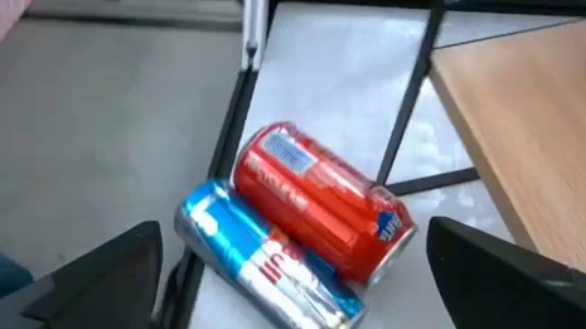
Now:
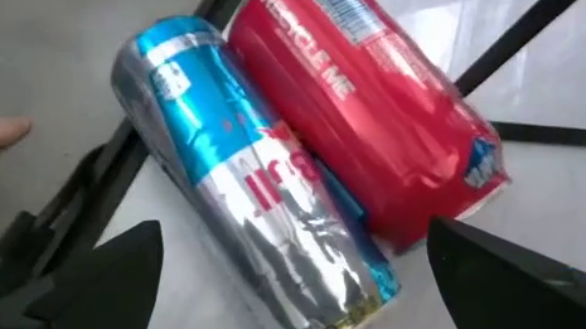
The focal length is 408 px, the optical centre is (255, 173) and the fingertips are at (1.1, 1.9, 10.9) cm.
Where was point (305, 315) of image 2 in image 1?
out of view
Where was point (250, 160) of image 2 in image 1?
[262, 256]
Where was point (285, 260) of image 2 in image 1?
[295, 308]
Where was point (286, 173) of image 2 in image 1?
[282, 259]
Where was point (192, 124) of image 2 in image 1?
[225, 244]
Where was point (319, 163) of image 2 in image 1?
[303, 246]
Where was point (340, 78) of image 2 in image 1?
[300, 196]
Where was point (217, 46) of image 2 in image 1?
[229, 192]
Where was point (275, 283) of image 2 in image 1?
[291, 324]
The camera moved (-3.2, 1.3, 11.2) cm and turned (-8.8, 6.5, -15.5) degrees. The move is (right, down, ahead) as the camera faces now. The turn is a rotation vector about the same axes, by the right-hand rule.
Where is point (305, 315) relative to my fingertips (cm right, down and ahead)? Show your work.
Match in image 1: out of view, so can't triangulate
Depth by eye ≈ 13.0 cm
Right of the camera = (x - centre x) · depth / focal length = (305 - 255) · 13.0 / 408 = 1.6 cm
Down from the camera = (y - centre y) · depth / focal length = (315 - 173) · 13.0 / 408 = 4.5 cm
Offset = (right, down, depth) - fingertips = (1.6, 4.5, 13.0) - (1.1, 1.9, 10.9) = (0.5, 2.6, 2.1) cm
Is that point where the fingertips would close? no
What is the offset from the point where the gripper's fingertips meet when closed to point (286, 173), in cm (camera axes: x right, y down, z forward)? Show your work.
Match in image 1: (282, 259)
Lens distortion: small
Corrected for the turn = (282, 259) rotated by (8.8, -6.5, 15.5) degrees = (221, 194)
Parallax in x = 221 - 286 = -65 px
Pixels from centre = 221 - 255 = -34 px
Depth = (focal length · move right - pixels from centre · move ahead) / parallax = (408 · (-3.2) - (-34) · 11.2) / (-65) = (-1305.6 - (-380.8)) / (-65) = -924.8 / (-65) = 14.2 cm
Right of the camera = (x - centre x) · depth / focal length = (286 - 255) · 14.2 / 408 = 1.1 cm
Down from the camera = (y - centre y) · depth / focal length = (173 - 173) · 14.2 / 408 = 0.0 cm
Offset = (right, down, depth) - fingertips = (1.1, 0.0, 14.2) - (1.1, 1.9, 10.9) = (0.0, -1.9, 3.3) cm
Is that point where the fingertips would close? no
